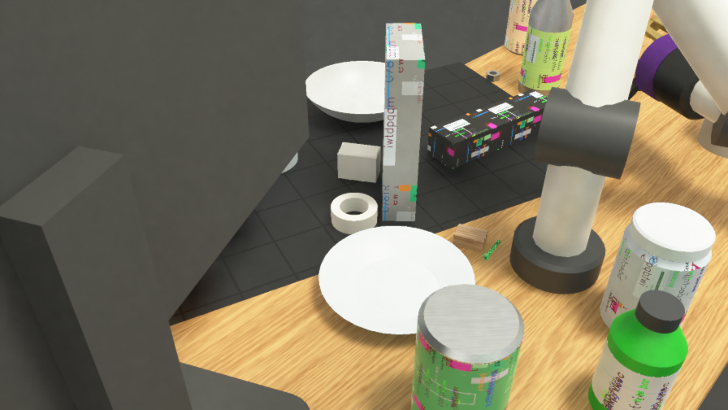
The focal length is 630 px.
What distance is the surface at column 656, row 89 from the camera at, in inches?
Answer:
28.2 inches
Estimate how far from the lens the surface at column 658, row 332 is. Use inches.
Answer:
17.4 inches
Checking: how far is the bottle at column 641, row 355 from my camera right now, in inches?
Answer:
17.7 inches
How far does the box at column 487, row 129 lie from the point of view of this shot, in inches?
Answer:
31.0 inches
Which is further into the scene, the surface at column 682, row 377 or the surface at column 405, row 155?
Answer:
the surface at column 405, row 155
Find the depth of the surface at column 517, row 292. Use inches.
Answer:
24.2 inches
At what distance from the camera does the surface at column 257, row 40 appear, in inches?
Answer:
18.0 inches
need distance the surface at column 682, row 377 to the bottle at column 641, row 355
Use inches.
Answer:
4.7 inches
